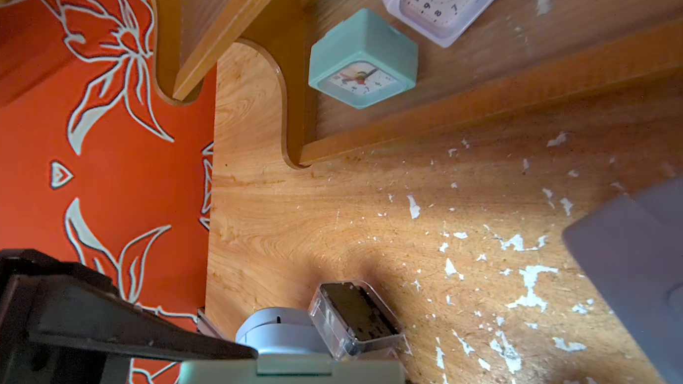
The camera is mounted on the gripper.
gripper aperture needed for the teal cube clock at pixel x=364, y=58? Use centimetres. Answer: 6.9
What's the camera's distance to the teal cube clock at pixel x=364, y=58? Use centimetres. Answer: 22.1
